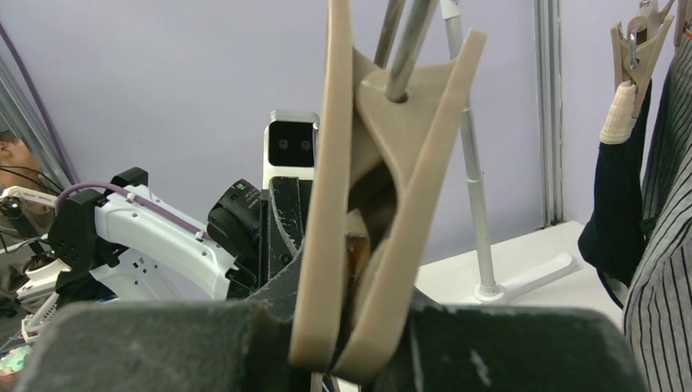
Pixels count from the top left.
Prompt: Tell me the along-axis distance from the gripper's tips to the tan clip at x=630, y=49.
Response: 10.6 centimetres

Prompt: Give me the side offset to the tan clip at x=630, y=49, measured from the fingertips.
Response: 16.1 centimetres right

